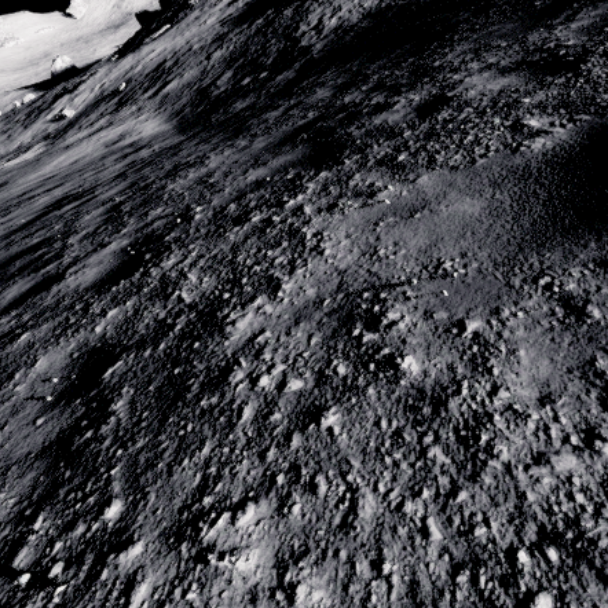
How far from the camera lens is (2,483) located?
1.71m

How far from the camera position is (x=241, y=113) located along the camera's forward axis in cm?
1077

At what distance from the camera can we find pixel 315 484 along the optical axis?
1324 millimetres

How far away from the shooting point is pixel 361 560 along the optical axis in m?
1.13

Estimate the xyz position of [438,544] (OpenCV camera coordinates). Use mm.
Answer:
(309, 563, 1111)

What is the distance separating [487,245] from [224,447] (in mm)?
1445

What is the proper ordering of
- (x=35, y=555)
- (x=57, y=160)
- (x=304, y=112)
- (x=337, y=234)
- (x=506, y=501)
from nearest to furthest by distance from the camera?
(x=506, y=501) → (x=35, y=555) → (x=337, y=234) → (x=304, y=112) → (x=57, y=160)

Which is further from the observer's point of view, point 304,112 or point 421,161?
point 304,112

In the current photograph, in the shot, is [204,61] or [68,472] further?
[204,61]

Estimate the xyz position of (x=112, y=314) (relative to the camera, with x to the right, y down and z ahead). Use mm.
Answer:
(-1234, 62, 2713)

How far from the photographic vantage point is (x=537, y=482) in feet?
3.84

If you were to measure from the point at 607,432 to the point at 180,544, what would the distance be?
3.89 feet

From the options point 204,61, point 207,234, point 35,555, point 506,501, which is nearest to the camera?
point 506,501

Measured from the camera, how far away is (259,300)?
2.28m

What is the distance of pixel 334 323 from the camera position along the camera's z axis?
193 cm

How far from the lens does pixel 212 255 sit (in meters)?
2.99

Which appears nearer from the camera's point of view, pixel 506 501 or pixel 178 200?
pixel 506 501

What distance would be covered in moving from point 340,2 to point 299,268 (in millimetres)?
20094

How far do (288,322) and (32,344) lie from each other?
1829 millimetres

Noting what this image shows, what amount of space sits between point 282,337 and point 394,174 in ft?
5.78

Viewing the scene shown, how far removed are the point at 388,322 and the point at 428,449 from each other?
2.01 feet

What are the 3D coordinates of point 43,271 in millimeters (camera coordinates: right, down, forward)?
(-2636, -330, 4183)

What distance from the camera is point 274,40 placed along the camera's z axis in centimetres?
1810
